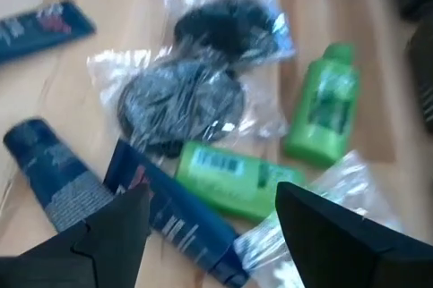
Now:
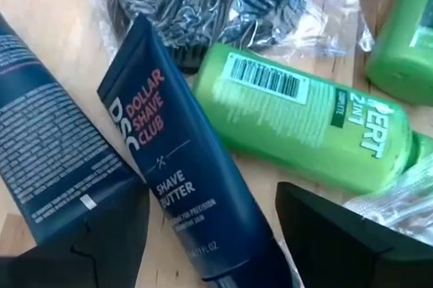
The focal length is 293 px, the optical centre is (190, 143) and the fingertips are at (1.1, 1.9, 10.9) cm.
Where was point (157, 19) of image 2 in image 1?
[150, 126]
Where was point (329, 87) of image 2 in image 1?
[256, 164]
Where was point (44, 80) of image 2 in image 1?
[83, 171]
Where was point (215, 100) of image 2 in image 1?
[189, 177]
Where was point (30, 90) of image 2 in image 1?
[75, 178]
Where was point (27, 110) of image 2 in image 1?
[73, 190]
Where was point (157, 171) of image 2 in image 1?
[158, 223]
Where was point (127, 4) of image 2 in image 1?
[131, 118]
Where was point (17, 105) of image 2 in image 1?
[67, 188]
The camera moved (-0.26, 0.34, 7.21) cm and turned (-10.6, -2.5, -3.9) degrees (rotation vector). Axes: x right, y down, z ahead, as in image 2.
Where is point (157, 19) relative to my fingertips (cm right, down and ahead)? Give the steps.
Same point in image 1: (150, 126)
Lens distortion: small
Without the rotation = (150, 126) rotated by (10.6, 2.5, 3.9) degrees = (165, 68)
Disparity in y = 68 - 19 = 49 px
Pixels from centre = 68 - 143 = -75 px
Depth = (focal length * move down - pixels from centre * move ahead) / disparity = (293 * 0.34 - (-75) * 7.21) / 49 = (99.62 - (-540.75)) / 49 = 640.37 / 49 = 13.1 cm
Right of the camera = (x - centre x) * depth / focal length = (157 - 190) * 13.1 / 293 = -1.5 cm
Down from the camera = (y - centre y) * depth / focal length = (19 - 143) * 13.1 / 293 = -5.5 cm
From the fingertips = (right, down, depth) - fingertips = (-1.5, -5.5, 13.1) - (1.1, 1.9, 10.9) = (-2.6, -7.4, 2.2) cm
Between the fingers? no
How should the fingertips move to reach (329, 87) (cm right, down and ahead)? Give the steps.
Same point in image 1: (256, 164)
Lens distortion: small
Without the rotation = (256, 164) rotated by (10.6, 2.5, 3.9) degrees = (270, 115)
Disparity in x = 270 - 329 = -59 px
Pixels from centre = 270 - 190 = 80 px
Depth = (focal length * move right - pixels from centre * move ahead) / disparity = (293 * (-0.26) - 80 * 7.21) / (-59) = (-76.18 - 576.8) / (-59) = -652.98 / (-59) = 11.1 cm
Right of the camera = (x - centre x) * depth / focal length = (329 - 190) * 11.1 / 293 = 5.3 cm
Down from the camera = (y - centre y) * depth / focal length = (87 - 143) * 11.1 / 293 = -2.1 cm
From the fingertips = (right, down, depth) - fingertips = (5.3, -2.1, 11.1) - (1.1, 1.9, 10.9) = (4.2, -4.0, 0.2) cm
Between the fingers? no
